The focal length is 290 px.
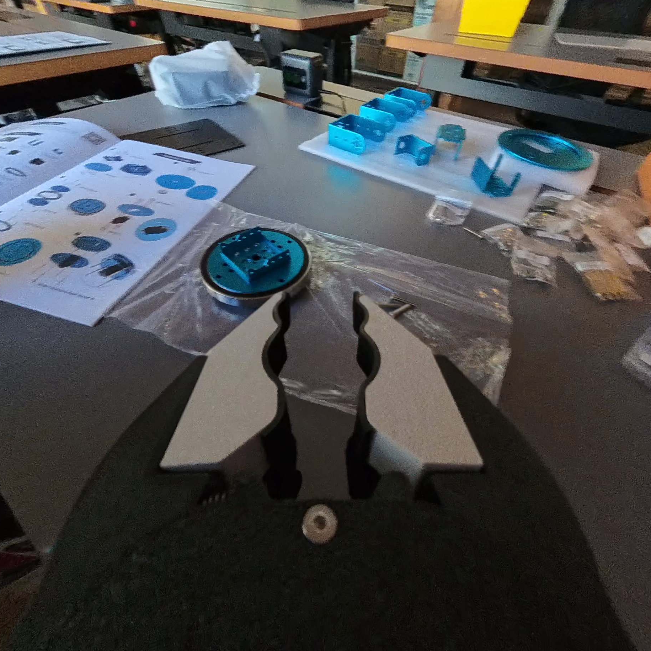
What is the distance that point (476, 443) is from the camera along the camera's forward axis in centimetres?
6.7

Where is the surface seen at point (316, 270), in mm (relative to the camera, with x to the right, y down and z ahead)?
(-9, -50, 263)

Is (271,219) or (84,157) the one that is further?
(84,157)

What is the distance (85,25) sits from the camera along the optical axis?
3.285ft

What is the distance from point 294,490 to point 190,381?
10.5 centimetres

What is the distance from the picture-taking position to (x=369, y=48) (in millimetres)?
3486

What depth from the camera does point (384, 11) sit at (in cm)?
153.2

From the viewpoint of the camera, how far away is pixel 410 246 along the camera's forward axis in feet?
0.948

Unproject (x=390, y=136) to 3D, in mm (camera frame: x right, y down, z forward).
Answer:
(101, -297, 451)

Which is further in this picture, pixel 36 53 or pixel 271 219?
pixel 36 53

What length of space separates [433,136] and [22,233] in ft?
1.777

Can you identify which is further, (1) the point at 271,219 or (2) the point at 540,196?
(2) the point at 540,196

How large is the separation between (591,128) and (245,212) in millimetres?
1417

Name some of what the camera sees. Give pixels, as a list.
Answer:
- clear plastic bag [427,317]

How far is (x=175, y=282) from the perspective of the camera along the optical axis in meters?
0.248

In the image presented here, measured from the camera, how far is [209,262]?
0.798 feet

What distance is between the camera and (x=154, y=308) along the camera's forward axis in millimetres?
231

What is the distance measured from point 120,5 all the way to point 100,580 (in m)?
2.926
